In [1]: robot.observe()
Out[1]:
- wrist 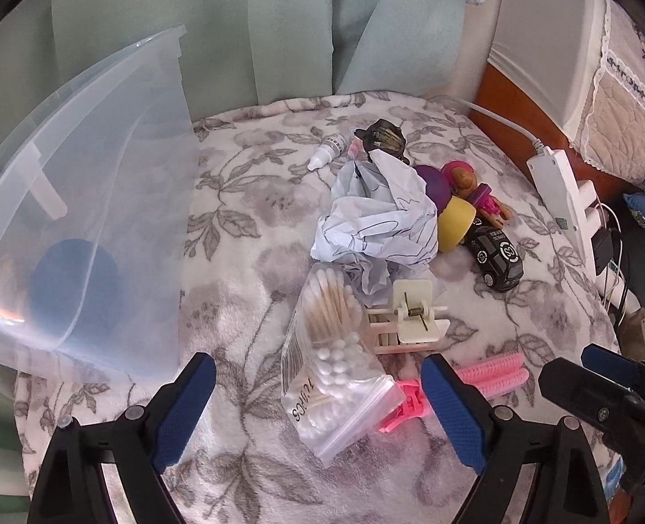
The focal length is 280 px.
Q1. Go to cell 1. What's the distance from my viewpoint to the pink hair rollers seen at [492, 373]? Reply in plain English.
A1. The z-distance from the camera to the pink hair rollers seen at [492, 373] is 0.135 meters.

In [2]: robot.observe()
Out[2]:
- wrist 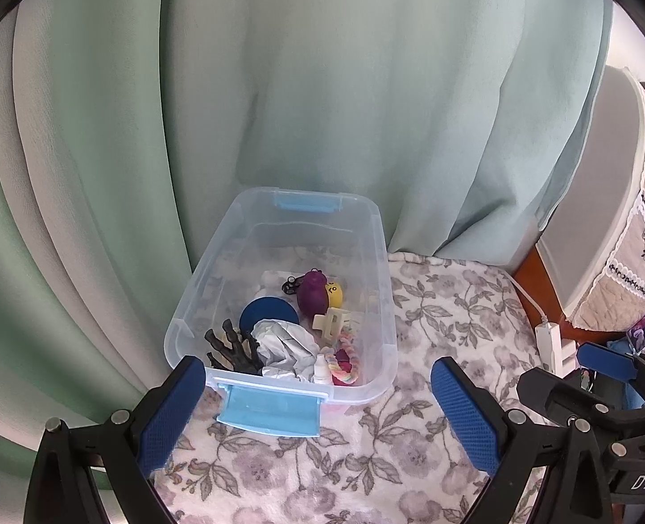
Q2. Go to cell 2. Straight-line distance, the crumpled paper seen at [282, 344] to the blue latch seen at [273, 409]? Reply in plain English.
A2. Taking depth into account, the crumpled paper seen at [282, 344] and the blue latch seen at [273, 409] are 0.079 meters apart.

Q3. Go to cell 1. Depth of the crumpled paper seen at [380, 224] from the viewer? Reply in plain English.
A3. In camera coordinates, the crumpled paper seen at [380, 224] has a depth of 0.120 meters.

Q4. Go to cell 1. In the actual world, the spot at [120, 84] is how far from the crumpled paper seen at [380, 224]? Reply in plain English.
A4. Between the spot at [120, 84] and the crumpled paper seen at [380, 224], the distance is 0.149 meters.

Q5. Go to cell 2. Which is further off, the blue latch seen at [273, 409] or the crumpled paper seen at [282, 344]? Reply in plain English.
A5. Of the two, the blue latch seen at [273, 409] and the crumpled paper seen at [282, 344], the farther is the crumpled paper.

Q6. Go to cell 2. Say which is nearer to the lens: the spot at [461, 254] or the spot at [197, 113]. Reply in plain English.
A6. Comparing the spot at [461, 254] and the spot at [197, 113], the smaller distance from the camera belongs to the spot at [197, 113].

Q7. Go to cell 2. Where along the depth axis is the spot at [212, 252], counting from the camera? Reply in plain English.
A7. The z-distance from the camera to the spot at [212, 252] is 0.294 meters.

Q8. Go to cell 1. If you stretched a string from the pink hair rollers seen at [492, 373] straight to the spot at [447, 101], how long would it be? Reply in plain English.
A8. The straight-line distance between the pink hair rollers seen at [492, 373] and the spot at [447, 101] is 0.406 meters.

